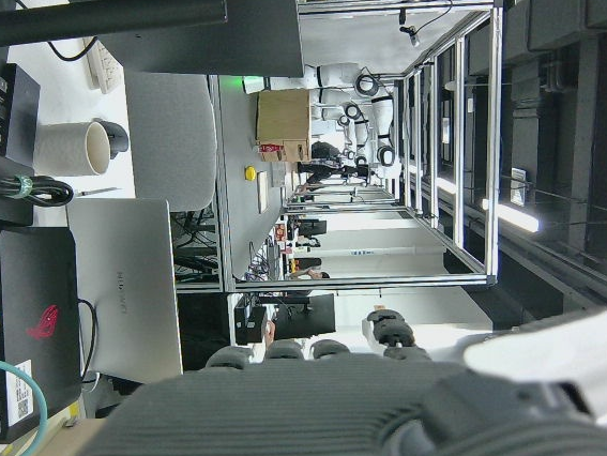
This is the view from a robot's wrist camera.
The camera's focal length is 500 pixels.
For this image, is the camera closer to pixel (177, 110) or not, when compared with pixel (66, 142)?
Nope
Which object, pixel (554, 450) or pixel (138, 135), has more distance to the camera?
Pixel (138, 135)
Looking at this photo, is pixel (63, 264) or pixel (485, 453) farther from where the picture was taken?
Pixel (63, 264)
Along the viewing direction, how far away is pixel (139, 455)?
Roughly 0.085 metres
Say how far pixel (485, 453) is from pixel (66, 142).
Roughly 0.801 metres
